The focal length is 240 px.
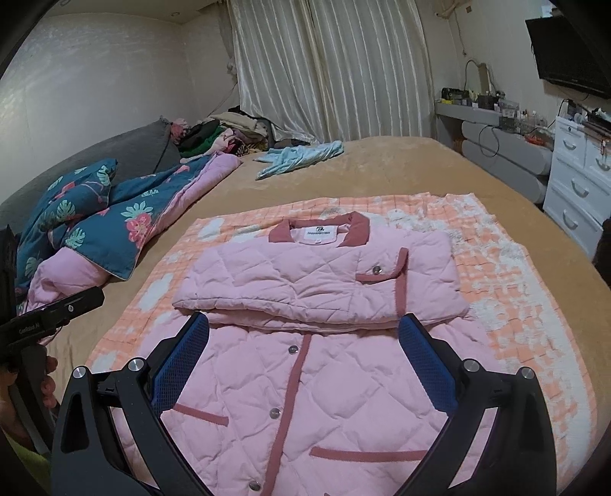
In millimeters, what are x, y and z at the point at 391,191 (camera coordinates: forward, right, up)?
(717, 289, 193)

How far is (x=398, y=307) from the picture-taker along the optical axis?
0.922 feet

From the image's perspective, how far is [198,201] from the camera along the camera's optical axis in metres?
1.079

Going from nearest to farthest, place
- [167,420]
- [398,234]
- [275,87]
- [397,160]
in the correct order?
[167,420] < [398,234] < [397,160] < [275,87]

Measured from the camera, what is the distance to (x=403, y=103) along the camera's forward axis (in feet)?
6.945

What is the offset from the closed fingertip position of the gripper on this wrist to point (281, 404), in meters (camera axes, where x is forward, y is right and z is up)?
(0.109, -0.029, -0.149)

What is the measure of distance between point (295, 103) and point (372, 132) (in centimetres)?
94.8

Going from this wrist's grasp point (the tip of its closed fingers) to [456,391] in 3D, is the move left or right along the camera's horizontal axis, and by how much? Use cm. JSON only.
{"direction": "right", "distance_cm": 4.8}

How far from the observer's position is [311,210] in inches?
27.13

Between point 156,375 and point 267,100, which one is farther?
point 267,100

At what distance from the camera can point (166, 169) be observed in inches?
67.45

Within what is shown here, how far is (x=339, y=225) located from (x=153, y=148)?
6.266 ft

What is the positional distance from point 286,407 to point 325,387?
0.054 metres

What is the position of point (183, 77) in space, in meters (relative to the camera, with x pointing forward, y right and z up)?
(2.083, -1.533, 2.207)

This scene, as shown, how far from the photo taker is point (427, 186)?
27.61 inches

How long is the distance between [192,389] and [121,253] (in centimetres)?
63.0

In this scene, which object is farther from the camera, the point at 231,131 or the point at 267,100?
the point at 267,100

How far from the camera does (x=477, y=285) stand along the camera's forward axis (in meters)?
0.336

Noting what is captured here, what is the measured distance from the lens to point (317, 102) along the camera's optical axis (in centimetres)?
226.0

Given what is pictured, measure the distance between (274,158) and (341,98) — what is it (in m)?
1.503

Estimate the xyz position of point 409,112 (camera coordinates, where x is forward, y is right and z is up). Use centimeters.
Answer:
(216.5, 121.9, 159.6)

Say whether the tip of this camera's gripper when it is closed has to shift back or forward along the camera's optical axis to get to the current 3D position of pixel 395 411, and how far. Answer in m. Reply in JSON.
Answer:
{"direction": "forward", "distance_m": 0.072}

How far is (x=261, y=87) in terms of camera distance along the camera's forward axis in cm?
220.3

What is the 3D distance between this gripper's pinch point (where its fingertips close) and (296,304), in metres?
0.212

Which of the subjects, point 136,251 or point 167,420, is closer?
point 167,420

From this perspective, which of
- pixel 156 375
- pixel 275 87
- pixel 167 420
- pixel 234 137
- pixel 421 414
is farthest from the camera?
pixel 275 87

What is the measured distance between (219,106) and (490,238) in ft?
10.114
